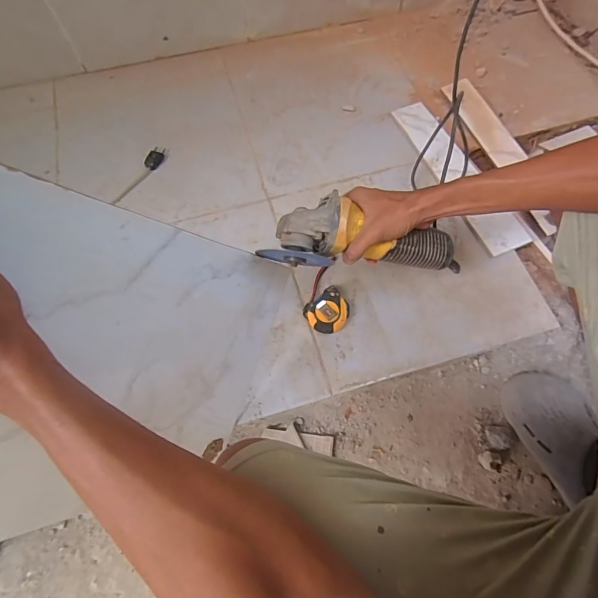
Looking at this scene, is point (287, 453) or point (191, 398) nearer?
point (287, 453)

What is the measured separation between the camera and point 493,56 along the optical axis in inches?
36.44

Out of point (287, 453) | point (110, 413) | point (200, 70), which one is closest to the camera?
point (110, 413)

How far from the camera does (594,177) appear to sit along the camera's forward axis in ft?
1.227

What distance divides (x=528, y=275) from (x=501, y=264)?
0.054m

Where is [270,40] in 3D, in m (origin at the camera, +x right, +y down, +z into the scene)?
(-0.072, -0.656, 0.978)

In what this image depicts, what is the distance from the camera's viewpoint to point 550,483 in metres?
0.594

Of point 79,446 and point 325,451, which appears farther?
point 325,451

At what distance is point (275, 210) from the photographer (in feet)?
2.496

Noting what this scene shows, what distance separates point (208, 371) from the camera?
50.0cm

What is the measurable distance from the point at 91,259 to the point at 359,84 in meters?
0.795

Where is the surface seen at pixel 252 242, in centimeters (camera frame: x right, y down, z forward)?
(-8.8, -10.7, 73.7)

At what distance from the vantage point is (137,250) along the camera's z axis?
367mm

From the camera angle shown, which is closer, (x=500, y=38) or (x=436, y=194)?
(x=436, y=194)

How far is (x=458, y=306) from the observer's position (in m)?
0.661

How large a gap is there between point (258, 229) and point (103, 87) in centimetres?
61.0

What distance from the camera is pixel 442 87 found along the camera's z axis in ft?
2.818

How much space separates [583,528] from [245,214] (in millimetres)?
664

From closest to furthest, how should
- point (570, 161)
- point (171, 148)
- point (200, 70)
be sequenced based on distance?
point (570, 161), point (171, 148), point (200, 70)

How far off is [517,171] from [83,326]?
0.467m

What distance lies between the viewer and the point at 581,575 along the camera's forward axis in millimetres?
309

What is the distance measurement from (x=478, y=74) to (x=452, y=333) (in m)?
0.655

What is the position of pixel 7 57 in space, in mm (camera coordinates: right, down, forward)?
(-681, -563, 900)
